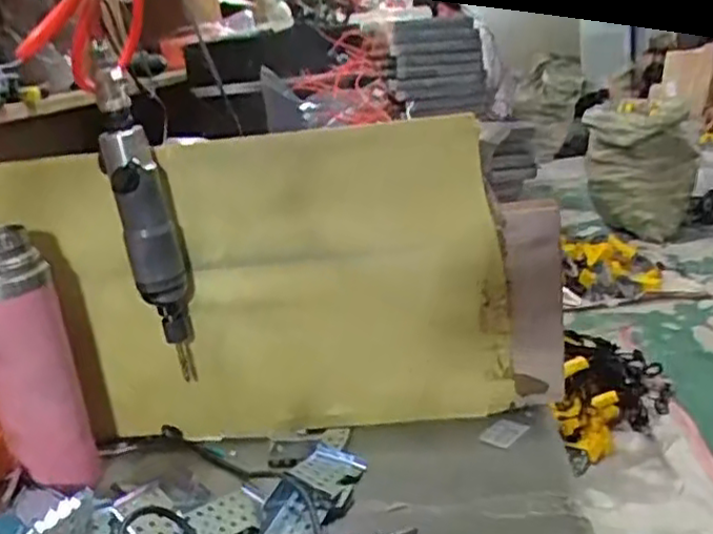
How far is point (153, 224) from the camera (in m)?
0.549
